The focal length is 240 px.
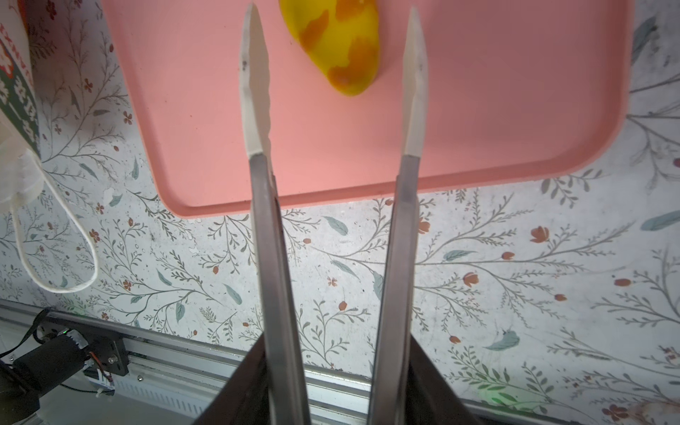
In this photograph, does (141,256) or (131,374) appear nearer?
(141,256)

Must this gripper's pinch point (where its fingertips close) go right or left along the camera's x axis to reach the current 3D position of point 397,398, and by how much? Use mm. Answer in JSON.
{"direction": "right", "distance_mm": 18}

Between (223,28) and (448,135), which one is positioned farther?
(223,28)

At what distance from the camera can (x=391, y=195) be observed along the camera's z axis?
0.19m

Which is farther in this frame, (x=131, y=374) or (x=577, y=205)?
(x=131, y=374)

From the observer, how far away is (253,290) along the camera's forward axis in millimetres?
267

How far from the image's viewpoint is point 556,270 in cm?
17.6

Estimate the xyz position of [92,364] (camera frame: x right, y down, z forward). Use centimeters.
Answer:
(-40.9, 24.7, 39.6)

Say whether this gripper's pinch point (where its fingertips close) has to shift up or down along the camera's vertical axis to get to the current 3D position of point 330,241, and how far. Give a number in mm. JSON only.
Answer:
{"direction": "up", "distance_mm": 20}

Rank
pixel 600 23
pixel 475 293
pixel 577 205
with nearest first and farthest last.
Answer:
pixel 600 23, pixel 577 205, pixel 475 293

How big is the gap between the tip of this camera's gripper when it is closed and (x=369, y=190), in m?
0.12

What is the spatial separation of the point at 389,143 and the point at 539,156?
0.10 m

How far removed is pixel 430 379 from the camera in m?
0.07

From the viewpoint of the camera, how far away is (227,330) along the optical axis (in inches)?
11.58

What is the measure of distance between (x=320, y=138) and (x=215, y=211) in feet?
0.43

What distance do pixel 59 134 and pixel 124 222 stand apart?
0.13 metres

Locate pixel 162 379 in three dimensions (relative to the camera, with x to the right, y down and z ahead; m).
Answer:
(-0.263, 0.243, 0.357)

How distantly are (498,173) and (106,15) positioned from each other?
367mm

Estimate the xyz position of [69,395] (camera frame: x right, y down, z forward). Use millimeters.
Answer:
(-530, 349, 470)

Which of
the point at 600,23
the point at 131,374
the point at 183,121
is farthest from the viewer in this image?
the point at 131,374

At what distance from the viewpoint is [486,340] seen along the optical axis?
7.98 inches

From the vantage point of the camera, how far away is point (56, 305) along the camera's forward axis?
405 millimetres

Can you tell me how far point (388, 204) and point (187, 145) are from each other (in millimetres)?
209

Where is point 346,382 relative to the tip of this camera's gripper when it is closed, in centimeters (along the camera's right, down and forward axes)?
(1.1, 12.7, 16.2)

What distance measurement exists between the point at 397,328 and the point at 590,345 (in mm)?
217

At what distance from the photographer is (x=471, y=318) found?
20.2cm

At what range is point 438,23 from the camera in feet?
0.53
